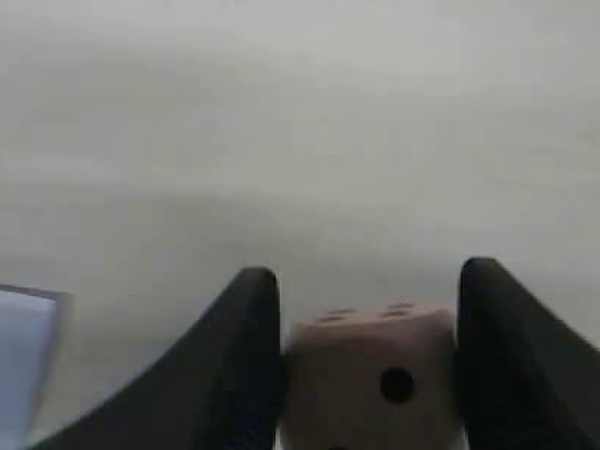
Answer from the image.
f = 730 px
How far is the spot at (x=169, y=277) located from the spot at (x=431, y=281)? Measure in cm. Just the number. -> 7.4
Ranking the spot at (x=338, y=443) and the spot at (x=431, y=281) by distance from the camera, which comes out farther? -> spot at (x=431, y=281)
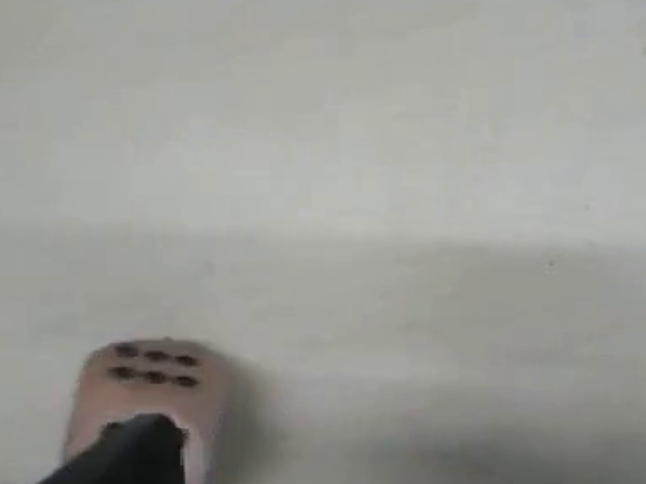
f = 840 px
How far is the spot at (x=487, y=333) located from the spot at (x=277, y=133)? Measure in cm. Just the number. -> 6.9
